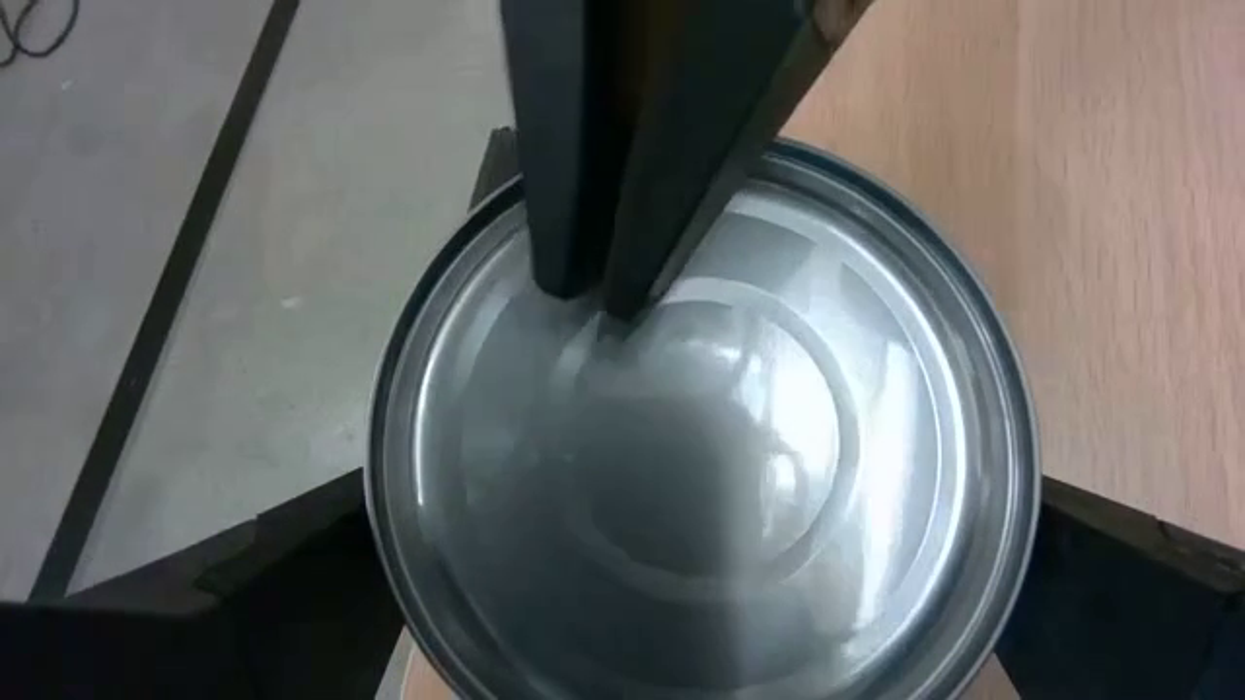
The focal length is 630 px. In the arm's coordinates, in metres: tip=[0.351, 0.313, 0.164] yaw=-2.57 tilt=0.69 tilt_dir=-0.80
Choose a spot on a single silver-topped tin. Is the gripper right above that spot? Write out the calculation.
Single silver-topped tin: pixel (703, 428)
Spot straight below the gripper: (686, 466)
Offset right in the image ≈ 0.004 m
Offset up in the image ≈ 0.000 m
Image right, in the arm's axes = (cos(yaw), sin(yaw)) = (cos(-2.57), sin(-2.57)) = (-0.841, -0.541)
Image up, in the arm's axes = (-sin(yaw), cos(yaw)) = (0.541, -0.841)
Move = offset right × image right + offset up × image up = 0.004 × (-0.841, -0.541) + 0.000 × (0.541, -0.841) = (-0.003, -0.002) m
New position = tip + move = (0.351, 0.313) + (-0.003, -0.002) = (0.348, 0.311) m
Length of the move = √((-0.003)² + (-0.002)²) = 0.004 m
Lined up (within 0.02 m)? 0.004 < 0.02, so yes
